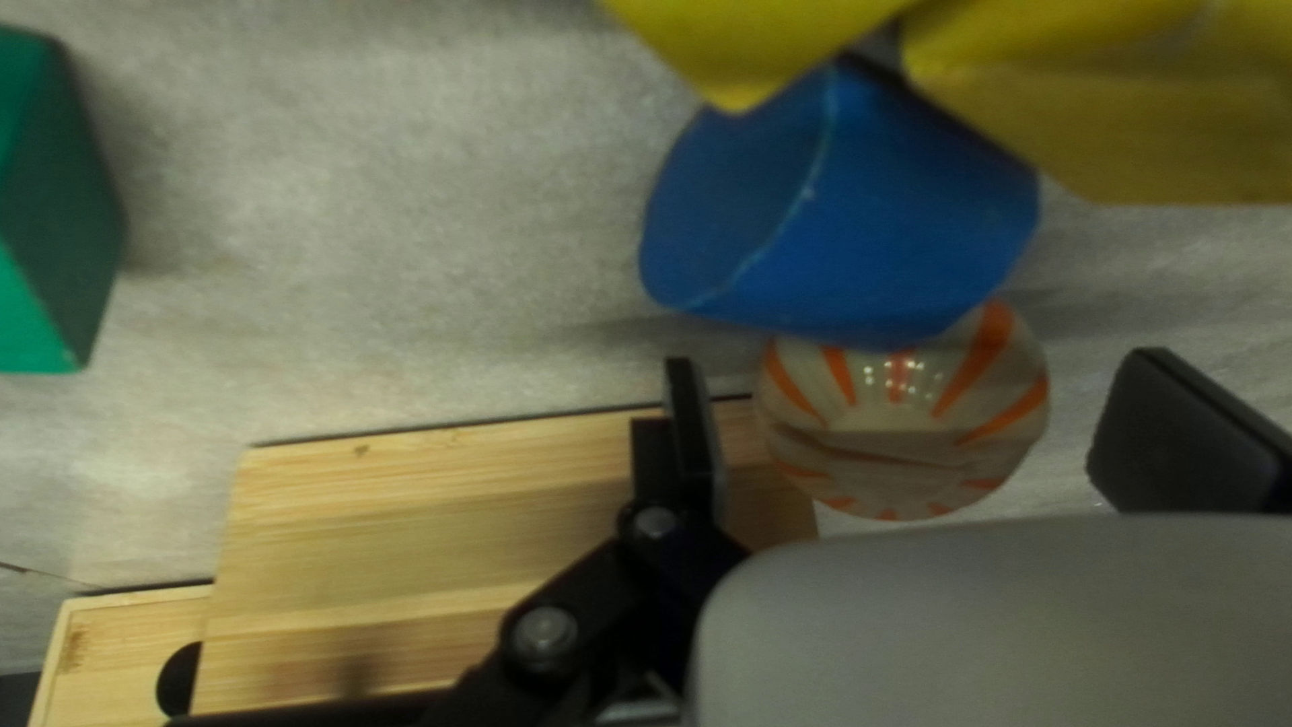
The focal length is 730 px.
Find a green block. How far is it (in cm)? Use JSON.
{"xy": [55, 202], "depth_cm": 9.0}
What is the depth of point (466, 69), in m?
0.10
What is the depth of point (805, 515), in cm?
18.1
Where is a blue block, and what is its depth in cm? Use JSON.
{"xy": [863, 217], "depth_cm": 8.8}
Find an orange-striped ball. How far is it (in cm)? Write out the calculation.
Location: (895, 439)
Edge pixels: (766, 444), (1048, 393)
Span in pixels = sqrt((1048 - 766)^2 + (444 - 393)^2) = 287 px
Actual span: about 5.2 cm
Distance from the camera = focal length * actual span / span in pixels = 730 * 5.2 / 287 = 13.2 cm
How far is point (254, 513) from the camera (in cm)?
19.2
